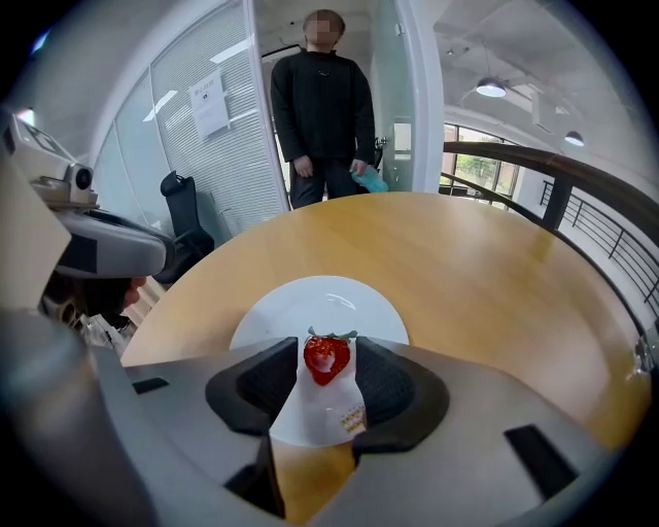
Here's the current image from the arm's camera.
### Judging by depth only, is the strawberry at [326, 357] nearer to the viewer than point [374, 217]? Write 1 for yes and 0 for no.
1

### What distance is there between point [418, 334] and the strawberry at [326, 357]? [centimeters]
about 8.7 centimeters

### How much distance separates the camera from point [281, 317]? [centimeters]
about 14.4 centimeters

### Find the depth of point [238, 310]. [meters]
about 0.166 meters

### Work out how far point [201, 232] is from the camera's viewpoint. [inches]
about 41.0 inches

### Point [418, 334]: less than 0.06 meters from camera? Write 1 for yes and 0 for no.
0

